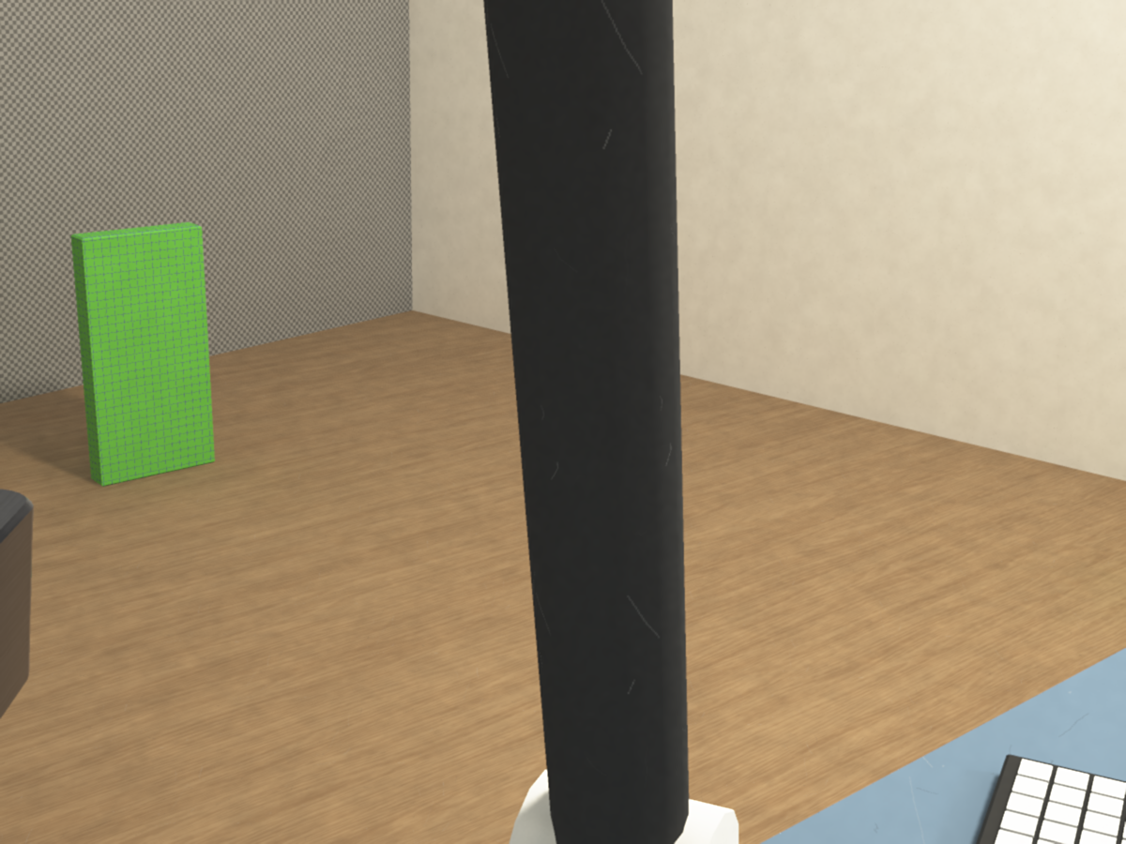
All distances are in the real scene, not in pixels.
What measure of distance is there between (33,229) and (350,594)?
1.715 m

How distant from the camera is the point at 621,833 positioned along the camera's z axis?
485 millimetres

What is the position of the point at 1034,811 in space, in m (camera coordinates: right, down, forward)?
(0.244, 0.201, 0.747)

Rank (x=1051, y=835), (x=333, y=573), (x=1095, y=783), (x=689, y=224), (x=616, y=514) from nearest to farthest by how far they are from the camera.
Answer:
1. (x=616, y=514)
2. (x=1051, y=835)
3. (x=1095, y=783)
4. (x=333, y=573)
5. (x=689, y=224)

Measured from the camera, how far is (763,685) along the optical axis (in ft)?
8.214

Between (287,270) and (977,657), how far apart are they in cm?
272.6

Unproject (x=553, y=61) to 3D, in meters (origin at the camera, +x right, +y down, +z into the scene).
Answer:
(-0.002, -0.090, 0.361)

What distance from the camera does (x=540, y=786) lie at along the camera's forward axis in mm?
525

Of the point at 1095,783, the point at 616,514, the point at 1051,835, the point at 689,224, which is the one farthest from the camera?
the point at 689,224

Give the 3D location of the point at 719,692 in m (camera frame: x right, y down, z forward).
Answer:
(0.267, 0.463, 2.475)

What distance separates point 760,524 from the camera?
3.215m

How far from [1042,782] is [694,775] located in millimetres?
1491

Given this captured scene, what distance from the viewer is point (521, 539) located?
310.3cm

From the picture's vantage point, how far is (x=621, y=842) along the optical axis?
1.597 ft

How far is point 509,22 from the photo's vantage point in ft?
1.189

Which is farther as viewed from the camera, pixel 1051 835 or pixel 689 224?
pixel 689 224

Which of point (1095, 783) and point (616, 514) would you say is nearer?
point (616, 514)

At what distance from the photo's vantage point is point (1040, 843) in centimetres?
72.0

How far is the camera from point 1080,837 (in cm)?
73.1

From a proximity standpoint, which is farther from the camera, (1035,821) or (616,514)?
(1035,821)

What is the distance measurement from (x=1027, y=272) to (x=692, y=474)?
0.979 meters

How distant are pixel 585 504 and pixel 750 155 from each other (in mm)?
3728
